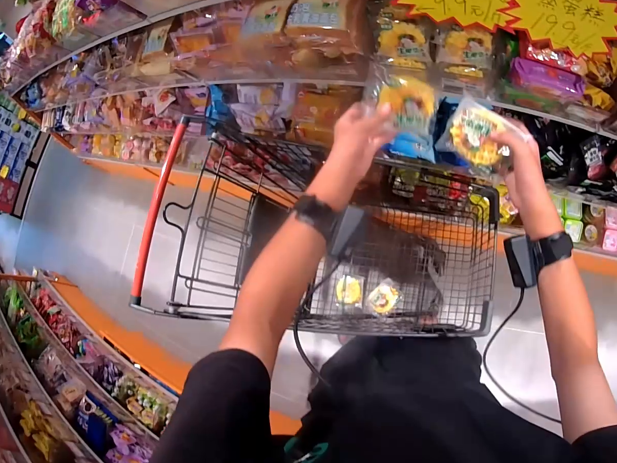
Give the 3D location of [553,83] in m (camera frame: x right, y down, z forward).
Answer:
(0.401, -0.249, 0.363)

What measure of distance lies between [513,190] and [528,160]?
0.205 ft

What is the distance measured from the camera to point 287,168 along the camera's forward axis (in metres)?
0.964

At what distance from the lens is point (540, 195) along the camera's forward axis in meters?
0.307

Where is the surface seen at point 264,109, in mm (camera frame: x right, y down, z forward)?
(-138, -352, 869)

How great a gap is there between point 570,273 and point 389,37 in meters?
0.476

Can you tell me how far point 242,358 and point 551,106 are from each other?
0.639 m

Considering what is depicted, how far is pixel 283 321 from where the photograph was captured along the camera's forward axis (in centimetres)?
37.5

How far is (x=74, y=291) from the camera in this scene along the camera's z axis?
1.983 metres

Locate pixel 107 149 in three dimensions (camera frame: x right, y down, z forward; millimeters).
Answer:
(-1353, -509, 1725)

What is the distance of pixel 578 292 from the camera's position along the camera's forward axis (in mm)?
273

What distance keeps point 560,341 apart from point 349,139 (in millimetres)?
393

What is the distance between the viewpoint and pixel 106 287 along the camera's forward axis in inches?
78.96

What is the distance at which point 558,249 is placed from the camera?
0.299 metres

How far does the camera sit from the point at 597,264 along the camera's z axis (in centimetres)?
93.8

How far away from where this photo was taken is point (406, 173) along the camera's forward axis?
35.00 inches
